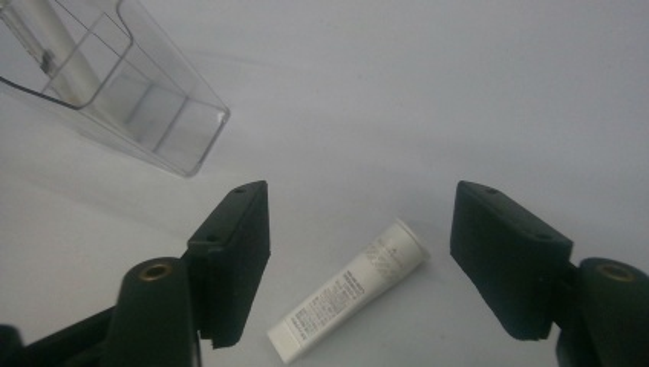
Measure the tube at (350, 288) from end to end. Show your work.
Actual size: about 8.8 cm
Opposite edges: (275, 348), (416, 236)
Size in the image = sqrt((416 - 275)^2 + (348 - 236)^2) = 180 px
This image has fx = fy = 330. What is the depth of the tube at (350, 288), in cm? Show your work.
Depth = focal length * actual size / size in the image = 330 * 8.8 / 180 = 16.1 cm
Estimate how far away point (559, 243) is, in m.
0.067
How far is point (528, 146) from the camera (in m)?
0.190
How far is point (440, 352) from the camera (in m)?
0.163
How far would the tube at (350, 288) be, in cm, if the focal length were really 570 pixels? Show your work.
Depth = focal length * actual size / size in the image = 570 * 8.8 / 180 = 27.9 cm
